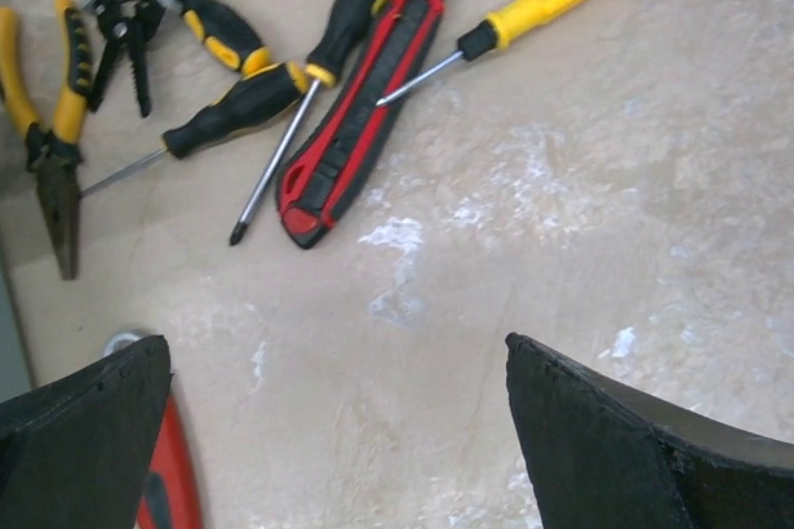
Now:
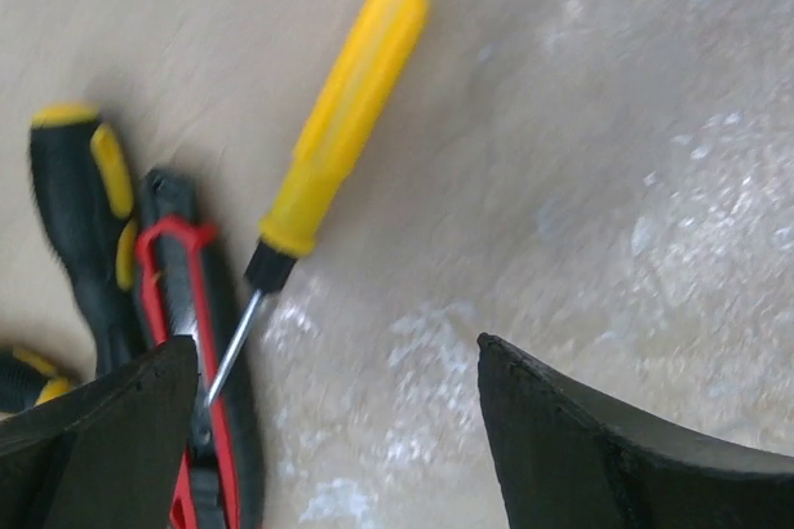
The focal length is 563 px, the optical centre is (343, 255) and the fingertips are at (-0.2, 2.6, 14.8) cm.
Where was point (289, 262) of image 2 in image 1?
[491, 44]
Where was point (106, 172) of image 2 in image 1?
out of view
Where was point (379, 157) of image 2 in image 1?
[561, 28]
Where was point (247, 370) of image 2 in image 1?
[398, 113]
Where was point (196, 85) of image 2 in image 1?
out of view
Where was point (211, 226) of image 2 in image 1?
[444, 8]
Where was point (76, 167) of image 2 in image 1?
out of view
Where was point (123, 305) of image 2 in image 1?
[364, 21]
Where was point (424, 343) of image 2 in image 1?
[522, 148]
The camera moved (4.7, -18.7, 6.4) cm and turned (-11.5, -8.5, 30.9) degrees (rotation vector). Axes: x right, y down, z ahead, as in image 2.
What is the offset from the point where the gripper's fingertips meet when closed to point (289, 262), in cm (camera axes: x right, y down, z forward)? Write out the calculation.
Match in image 1: (491, 44)
Lens distortion: small
With the camera's turn undone = (491, 44) rotated by (11.5, 8.5, -30.9) degrees = (418, -184)
Shift in y = -184 - 262 = -446 px
Pixels from centre = -184 - 255 = -439 px
Depth = (focal length * move down - pixels from centre * move ahead) / shift = (563 * (-18.7) - (-439) * 6.4) / (-446) = (-10528.1 - (-2809.6)) / (-446) = -7718.5 / (-446) = 17.3 cm
Right of the camera = (x - centre x) * depth / focal length = (289 - 343) * 17.3 / 563 = -1.7 cm
Down from the camera = (y - centre y) * depth / focal length = (262 - 255) * 17.3 / 563 = 0.2 cm
From the fingertips = (right, down, depth) - fingertips = (-1.7, 0.2, 17.3) - (-0.2, 2.6, 14.8) = (-1.5, -2.4, 2.5) cm
Between the fingers? no
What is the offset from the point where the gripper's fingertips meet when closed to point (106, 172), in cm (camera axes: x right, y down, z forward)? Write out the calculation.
Match in image 1: out of view, so can't triangulate
Depth ≈ 17.6 cm
Right of the camera = (x - centre x) * depth / focal length = (106 - 343) * 17.6 / 563 = -7.4 cm
Down from the camera = (y - centre y) * depth / focal length = (172 - 255) * 17.6 / 563 = -2.6 cm
From the fingertips = (right, down, depth) - fingertips = (-7.4, -2.6, 17.6) - (-0.2, 2.6, 14.8) = (-7.2, -5.2, 2.8) cm
Between the fingers? no
